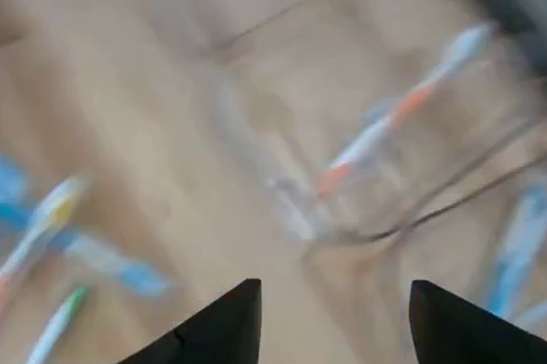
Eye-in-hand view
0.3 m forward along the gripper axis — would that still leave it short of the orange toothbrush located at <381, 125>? No
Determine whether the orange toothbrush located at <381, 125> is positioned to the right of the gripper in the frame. Yes
